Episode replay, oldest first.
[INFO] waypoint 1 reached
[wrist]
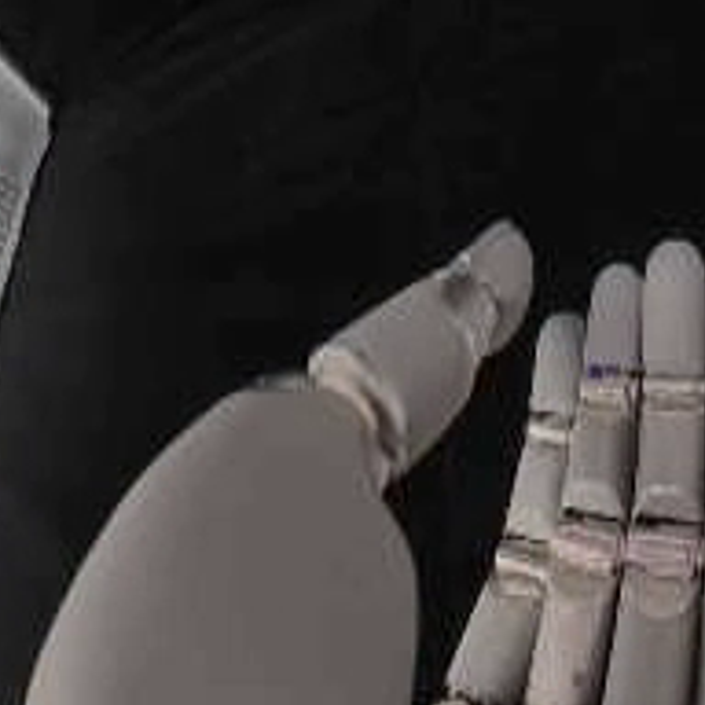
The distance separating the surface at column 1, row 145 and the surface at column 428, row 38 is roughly 137.9 centimeters.
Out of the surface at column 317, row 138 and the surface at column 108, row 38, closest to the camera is the surface at column 317, row 138.
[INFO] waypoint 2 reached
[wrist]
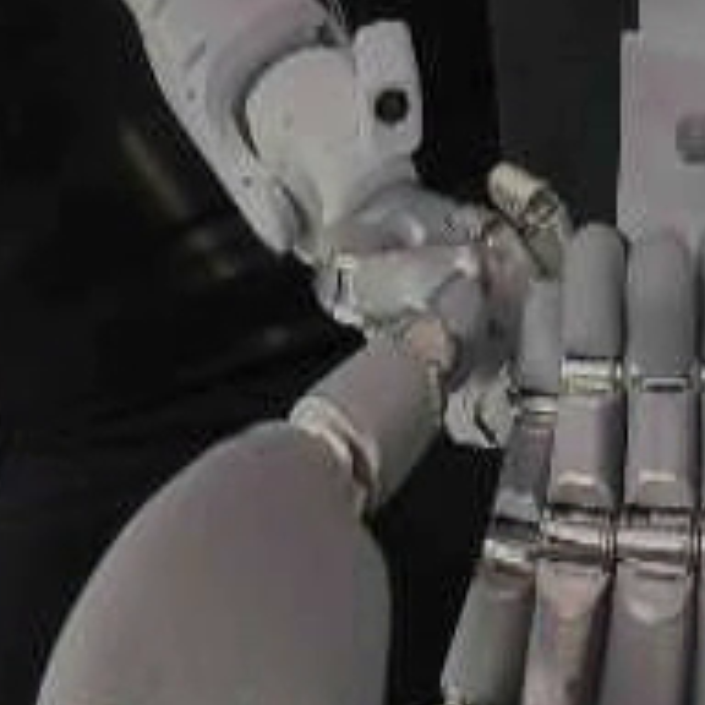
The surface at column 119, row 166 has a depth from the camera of 103.5 centimeters.
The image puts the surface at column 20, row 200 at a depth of 107.2 centimeters.
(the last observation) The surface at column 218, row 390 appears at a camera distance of 145.9 centimeters.
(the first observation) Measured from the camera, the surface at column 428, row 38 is 88.6 centimeters away.
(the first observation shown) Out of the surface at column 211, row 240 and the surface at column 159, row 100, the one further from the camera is the surface at column 159, row 100.
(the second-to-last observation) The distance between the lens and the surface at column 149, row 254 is 104.3 centimeters.
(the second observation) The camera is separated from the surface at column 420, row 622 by 72.6 centimeters.
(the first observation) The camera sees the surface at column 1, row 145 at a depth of 139.7 centimeters.
